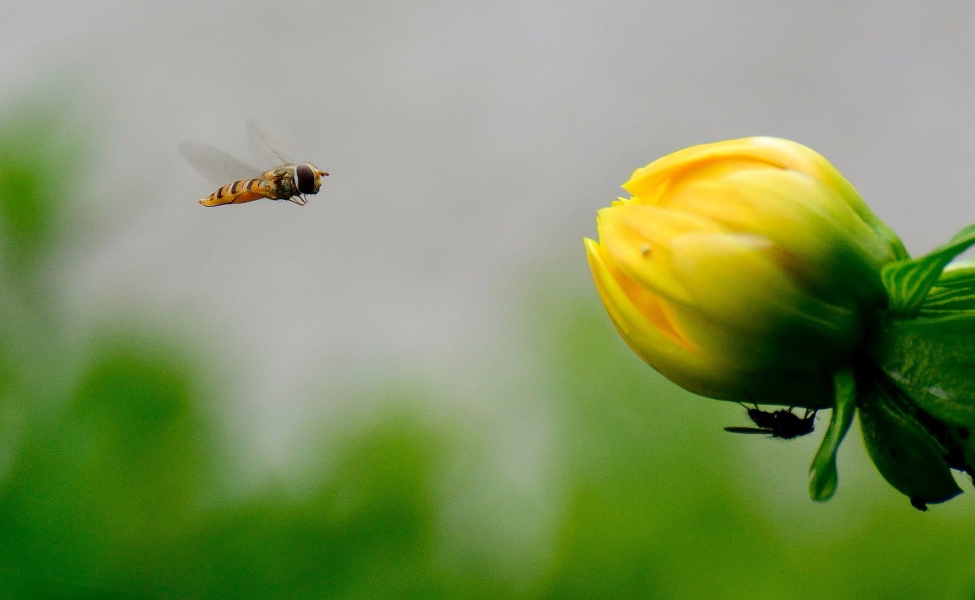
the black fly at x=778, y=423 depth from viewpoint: 4.5 inches
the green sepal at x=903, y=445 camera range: 4.1 inches
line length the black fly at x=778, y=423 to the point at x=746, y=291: 0.8 inches
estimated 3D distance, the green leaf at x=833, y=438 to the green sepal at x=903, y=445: 0.4 inches
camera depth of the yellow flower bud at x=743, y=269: 4.0 inches
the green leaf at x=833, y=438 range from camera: 3.8 inches
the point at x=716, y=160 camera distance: 4.1 inches
